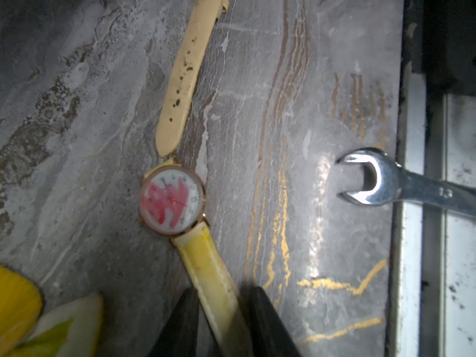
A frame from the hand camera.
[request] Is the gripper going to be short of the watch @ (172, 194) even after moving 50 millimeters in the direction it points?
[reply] No.
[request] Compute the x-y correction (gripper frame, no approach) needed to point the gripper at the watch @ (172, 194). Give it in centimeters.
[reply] You'd move 2.6 centimeters to the left and 3.6 centimeters up.
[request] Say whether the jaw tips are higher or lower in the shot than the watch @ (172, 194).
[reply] In the shot, the jaw tips appear lower than the watch @ (172, 194).
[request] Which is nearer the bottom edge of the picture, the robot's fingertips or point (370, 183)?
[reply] The robot's fingertips are nearer the bottom of the picture than point (370, 183).
